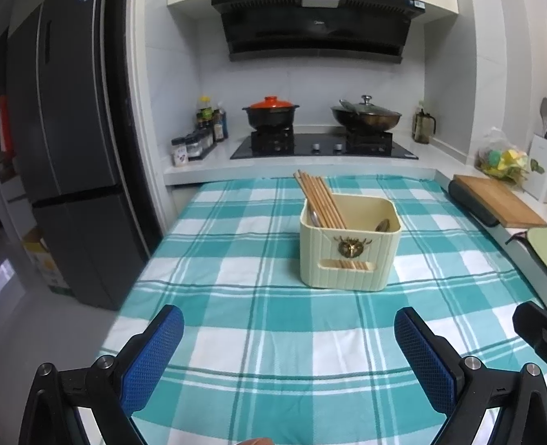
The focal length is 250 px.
I'd like the distance from the camera to the spot at pixel (x=101, y=244). Roughly is fine. Around 979 millimetres
Give the pixel coordinates of the cream holder. (x=349, y=244)
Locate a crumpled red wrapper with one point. Not found
